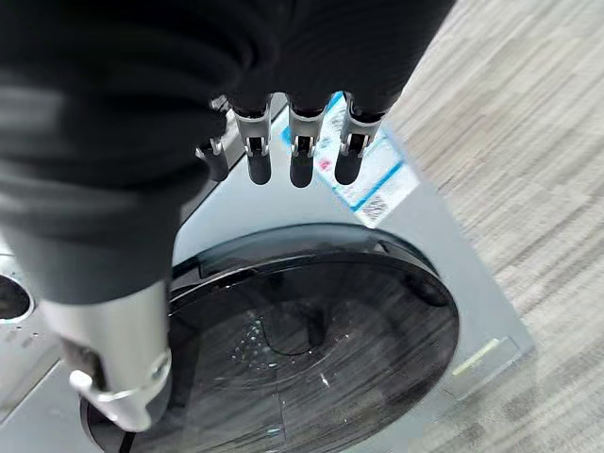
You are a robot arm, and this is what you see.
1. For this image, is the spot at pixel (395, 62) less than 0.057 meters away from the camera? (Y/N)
N
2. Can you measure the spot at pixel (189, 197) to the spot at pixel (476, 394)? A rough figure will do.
0.72 meters
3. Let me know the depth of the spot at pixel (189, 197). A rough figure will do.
0.07 meters
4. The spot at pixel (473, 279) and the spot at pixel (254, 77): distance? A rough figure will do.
0.43 meters
